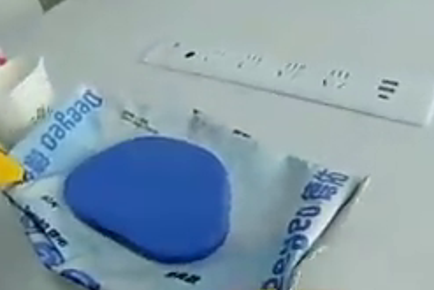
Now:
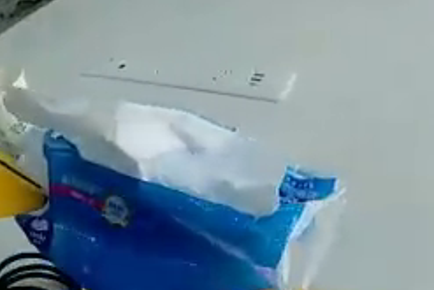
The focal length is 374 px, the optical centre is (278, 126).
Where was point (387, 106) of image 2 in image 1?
out of view
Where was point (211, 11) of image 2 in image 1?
out of view
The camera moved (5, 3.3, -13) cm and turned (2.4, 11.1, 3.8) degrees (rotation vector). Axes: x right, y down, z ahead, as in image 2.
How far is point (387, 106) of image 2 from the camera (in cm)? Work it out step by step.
In image 1: out of view, so can't triangulate
Estimated depth ≈ 38.0 cm
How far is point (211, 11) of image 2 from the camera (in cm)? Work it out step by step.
In image 1: out of view, so can't triangulate
Estimated depth ≈ 61.3 cm
